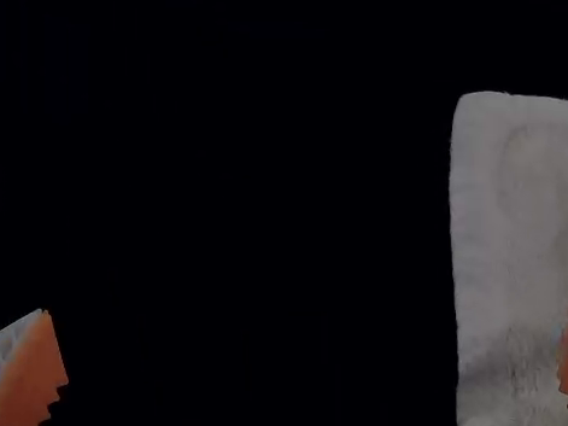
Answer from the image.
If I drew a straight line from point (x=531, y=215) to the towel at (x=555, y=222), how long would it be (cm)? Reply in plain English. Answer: In the real scene, point (x=531, y=215) and the towel at (x=555, y=222) are separated by 1.0 cm, point to point.
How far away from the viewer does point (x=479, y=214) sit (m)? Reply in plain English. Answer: In camera coordinates, point (x=479, y=214) has a depth of 0.242 m.
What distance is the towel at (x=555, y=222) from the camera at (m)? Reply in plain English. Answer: The z-distance from the camera to the towel at (x=555, y=222) is 0.235 m.
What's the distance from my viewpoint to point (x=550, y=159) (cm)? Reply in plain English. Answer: Measured from the camera, point (x=550, y=159) is 24.6 cm away.
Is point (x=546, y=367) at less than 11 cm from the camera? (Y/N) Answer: N.
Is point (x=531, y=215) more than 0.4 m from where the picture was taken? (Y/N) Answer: N.
